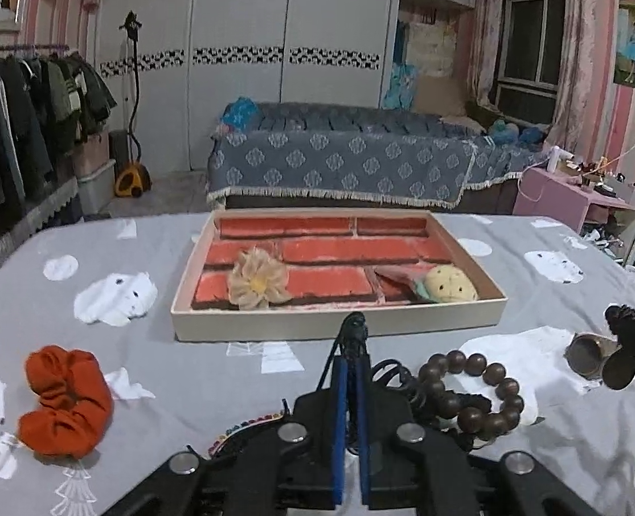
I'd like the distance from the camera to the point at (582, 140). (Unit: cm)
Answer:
188.5 centimeters
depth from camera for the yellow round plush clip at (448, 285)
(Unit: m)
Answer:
0.332 meters
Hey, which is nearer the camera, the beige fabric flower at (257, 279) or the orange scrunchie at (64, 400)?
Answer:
the orange scrunchie
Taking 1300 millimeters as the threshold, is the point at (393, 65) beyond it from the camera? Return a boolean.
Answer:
true
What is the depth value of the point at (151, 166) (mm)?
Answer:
3236 millimeters
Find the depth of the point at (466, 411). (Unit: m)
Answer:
0.215 meters
